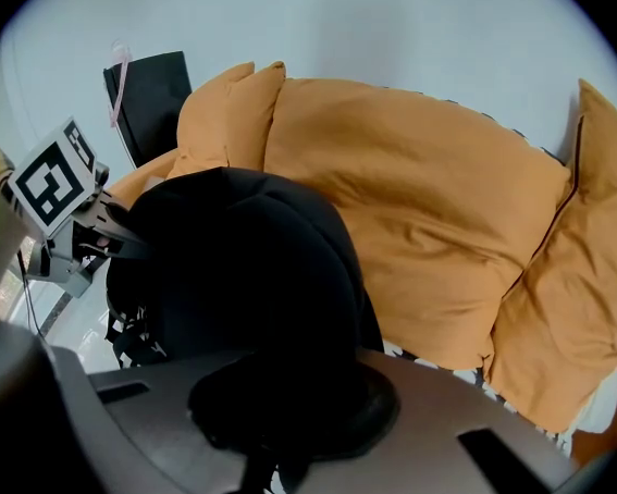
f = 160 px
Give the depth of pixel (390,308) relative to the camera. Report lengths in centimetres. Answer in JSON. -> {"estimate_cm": 17}
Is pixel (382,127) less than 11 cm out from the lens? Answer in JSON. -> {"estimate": false}
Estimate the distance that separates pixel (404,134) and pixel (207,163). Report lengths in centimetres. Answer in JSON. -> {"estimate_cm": 49}
